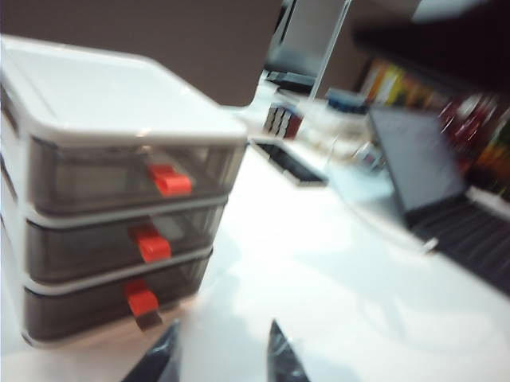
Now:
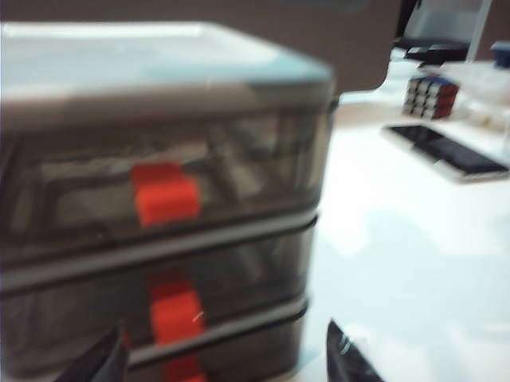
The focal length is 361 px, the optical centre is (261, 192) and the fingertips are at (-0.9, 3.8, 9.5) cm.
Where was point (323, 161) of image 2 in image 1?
[235, 172]
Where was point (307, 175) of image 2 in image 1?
[225, 177]
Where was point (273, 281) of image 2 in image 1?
[194, 235]
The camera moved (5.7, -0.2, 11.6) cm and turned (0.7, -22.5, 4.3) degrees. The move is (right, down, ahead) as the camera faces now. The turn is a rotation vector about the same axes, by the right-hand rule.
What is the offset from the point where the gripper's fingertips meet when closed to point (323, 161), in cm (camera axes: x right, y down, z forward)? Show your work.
Same point in image 1: (235, 172)
Lens distortion: small
Without the rotation = (235, 172) rotated by (-0.7, 22.5, -4.3) degrees = (379, 172)
Shift in x = 379 - 323 = 56 px
Pixels from centre = 379 - 261 = 118 px
Depth = (focal length × move right - pixels from centre × move ahead) / shift = (361 × 5.7 - 118 × 11.6) / 56 = (2057.7 - 1368.8) / 56 = 688.9 / 56 = 12.3 cm
Right of the camera = (x - centre x) × depth / focal length = (323 - 261) × 12.3 / 361 = 2.1 cm
Down from the camera = (y - centre y) × depth / focal length = (161 - 192) × 12.3 / 361 = -1.1 cm
From the fingertips = (right, down, depth) - fingertips = (2.1, -1.1, 12.3) - (-0.9, 3.8, 9.5) = (3.0, -4.9, 2.8) cm
Between the fingers? no
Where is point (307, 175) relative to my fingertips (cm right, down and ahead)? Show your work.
Same point in image 1: (225, 177)
Lens distortion: small
Without the rotation = (225, 177) rotated by (-0.7, 22.5, -4.3) degrees = (369, 178)
Shift in x = 369 - 307 = 62 px
Pixels from centre = 369 - 261 = 108 px
Depth = (focal length × move right - pixels from centre × move ahead) / shift = (361 × 5.7 - 108 × 11.6) / 62 = (2057.7 - 1252.8) / 62 = 804.9 / 62 = 13.0 cm
Right of the camera = (x - centre x) × depth / focal length = (307 - 261) × 13.0 / 361 = 1.7 cm
Down from the camera = (y - centre y) × depth / focal length = (175 - 192) × 13.0 / 361 = -0.6 cm
From the fingertips = (right, down, depth) - fingertips = (1.7, -0.6, 13.0) - (-0.9, 3.8, 9.5) = (2.6, -4.4, 3.5) cm
Between the fingers? no
